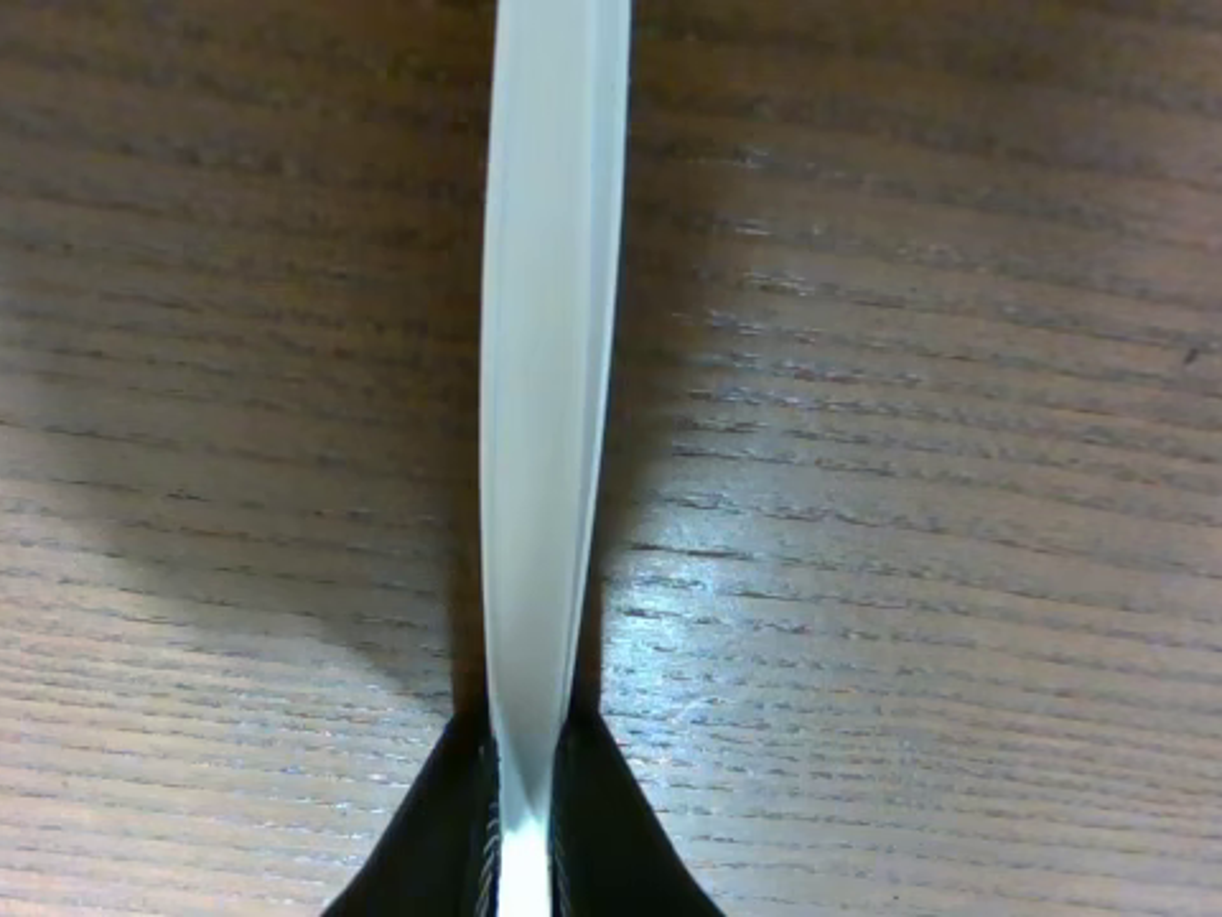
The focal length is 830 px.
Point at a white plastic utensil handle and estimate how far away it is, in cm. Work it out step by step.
Position in the image: (523, 518)
Edges: (483, 454), (597, 460)
Size in pixels = √((597 − 483)² + (460 − 454)²) = 114 px
Real size ≈ 1.0 cm
Distance = focal length × real size / size in pixels = 830 × 1.0 / 114 = 7.3 cm
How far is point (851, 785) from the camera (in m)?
0.10
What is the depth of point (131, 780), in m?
0.10
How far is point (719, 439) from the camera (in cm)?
7.3
